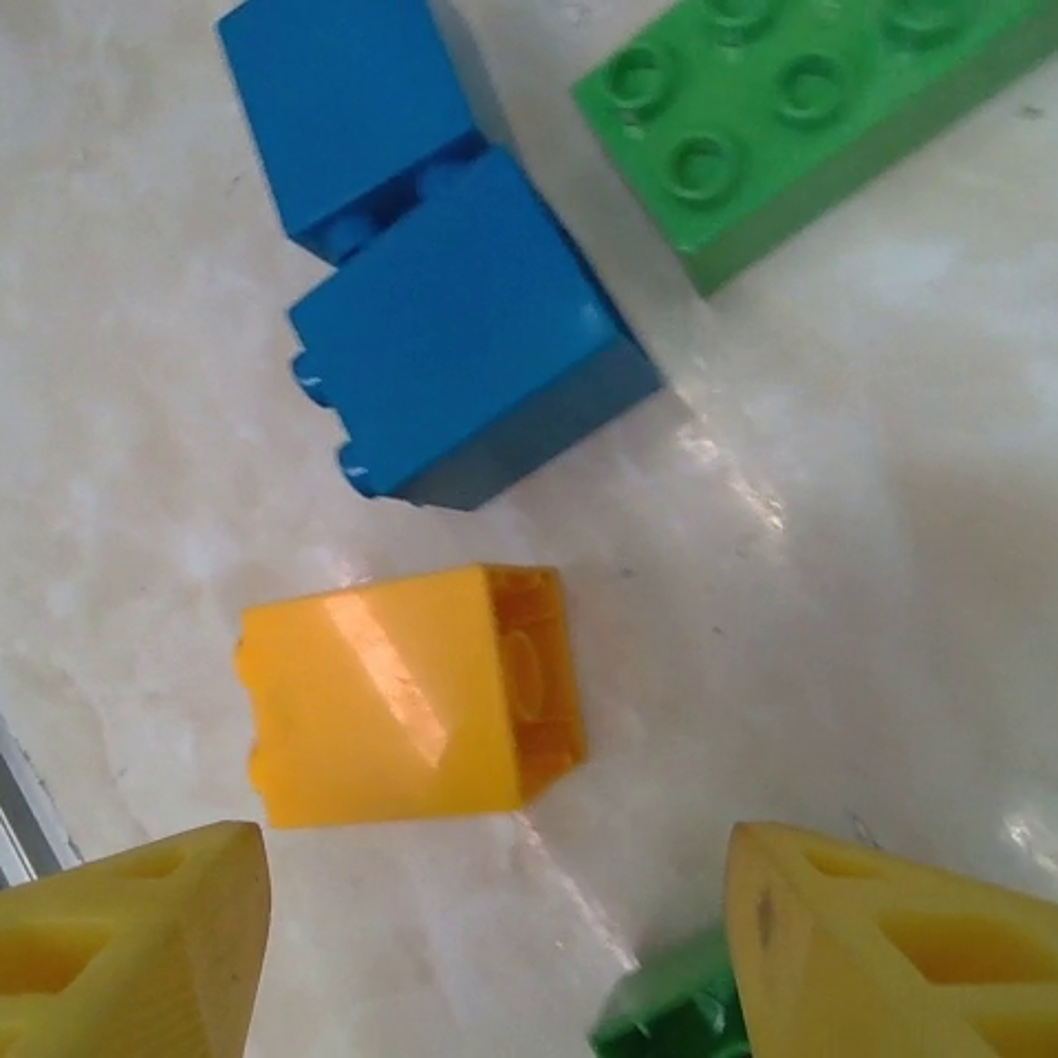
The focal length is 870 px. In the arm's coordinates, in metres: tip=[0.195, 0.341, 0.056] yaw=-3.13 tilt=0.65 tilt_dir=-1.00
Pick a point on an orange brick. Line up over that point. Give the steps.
Orange brick: at (406, 695)
Spot straight below the gripper: (605, 788)
Error right in the picture ≈ -0.018 m
Error up in the picture ≈ 0.016 m
Picture right, in the arm's axes = (cos(yaw), sin(yaw)) = (cos(-3.13), sin(-3.13)) = (-1.000, -0.012)
Picture up, in the arm's axes = (-sin(yaw), cos(yaw)) = (0.012, -1.000)
Move = error right × picture right + error up × picture up = -0.018 × (-1.000, -0.012) + 0.016 × (0.012, -1.000) = (0.018, -0.016) m
Target = tip + move = (0.195, 0.341) + (0.018, -0.016) = (0.213, 0.325) m
Distance to move = √(0.018² + (-0.016)²) = 0.024 m
Lined up before the move (within 0.02 m)? 0.024 ≥ 0.02, so no
